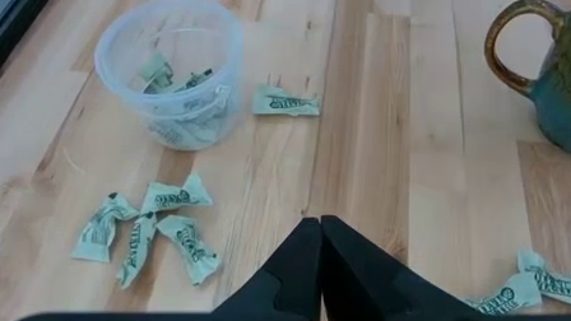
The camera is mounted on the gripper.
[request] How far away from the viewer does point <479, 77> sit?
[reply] 14.9 inches
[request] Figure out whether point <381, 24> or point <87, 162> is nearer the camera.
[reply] point <87, 162>
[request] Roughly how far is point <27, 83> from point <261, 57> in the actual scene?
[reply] 8.9 inches
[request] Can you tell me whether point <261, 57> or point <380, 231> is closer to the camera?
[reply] point <380, 231>
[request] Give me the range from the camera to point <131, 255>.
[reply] 11.4 inches
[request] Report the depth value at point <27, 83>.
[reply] 15.5 inches
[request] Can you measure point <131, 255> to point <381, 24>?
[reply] 12.5 inches
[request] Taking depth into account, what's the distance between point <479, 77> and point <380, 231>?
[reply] 7.3 inches
